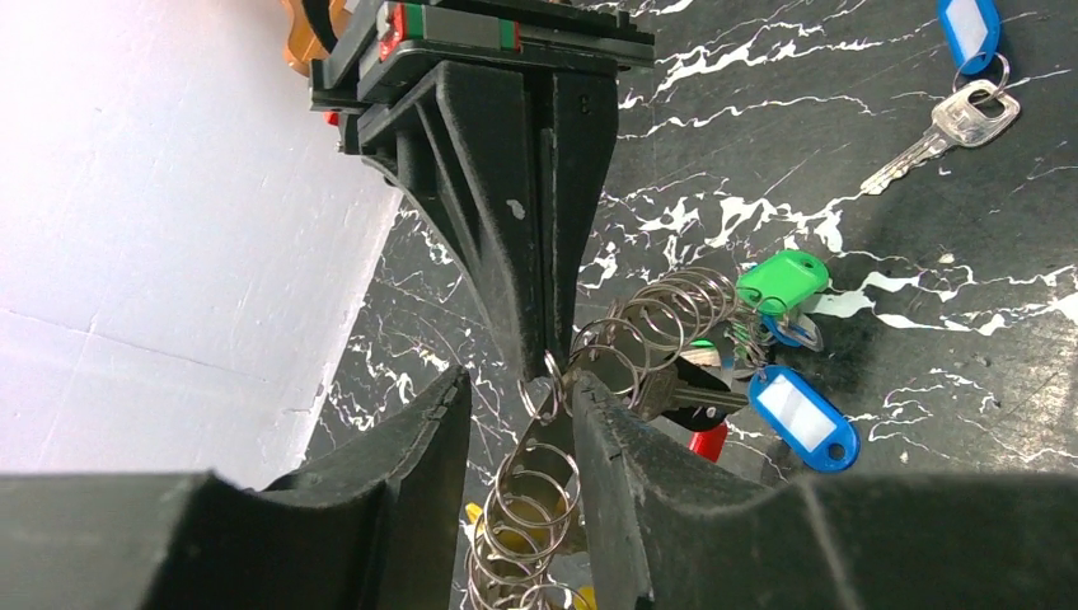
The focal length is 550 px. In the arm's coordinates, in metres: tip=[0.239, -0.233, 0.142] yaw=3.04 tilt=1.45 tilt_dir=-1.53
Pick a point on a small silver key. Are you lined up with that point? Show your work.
Small silver key: pixel (964, 127)
Where the gripper would land if lowered vertically: (760, 454)
Error right in the image ≈ 0.105 m
Error up in the image ≈ 0.100 m
Image right, in the arm's axes = (cos(yaw), sin(yaw)) = (cos(3.04), sin(3.04)) = (-0.995, 0.101)
Image up, in the arm's axes = (-sin(yaw), cos(yaw)) = (-0.101, -0.995)
Move = error right × image right + error up × image up = 0.105 × (-0.995, 0.101) + 0.100 × (-0.101, -0.995) = (-0.115, -0.089) m
Goal = tip + move = (0.239, -0.233) + (-0.115, -0.089) = (0.124, -0.322) m
Length of the move = √((-0.115)² + (-0.089)²) = 0.145 m
Lined up (within 0.02 m)? 0.145 ≥ 0.02, so no
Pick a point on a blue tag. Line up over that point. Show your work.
Blue tag: pixel (810, 425)
Where the gripper would land if lowered vertically: (760, 454)
Error right in the image ≈ 0.026 m
Error up in the image ≈ 0.005 m
Image right, in the arm's axes = (cos(yaw), sin(yaw)) = (cos(3.04), sin(3.04)) = (-0.995, 0.101)
Image up, in the arm's axes = (-sin(yaw), cos(yaw)) = (-0.101, -0.995)
Move = error right × image right + error up × image up = 0.026 × (-0.995, 0.101) + 0.005 × (-0.101, -0.995) = (-0.026, -0.002) m
Goal = tip + move = (0.239, -0.233) + (-0.026, -0.002) = (0.213, -0.235) m
Length of the move = √((-0.026)² + (-0.002)²) = 0.026 m
Lined up already (within 0.02 m)? 0.026 ≥ 0.02, so no
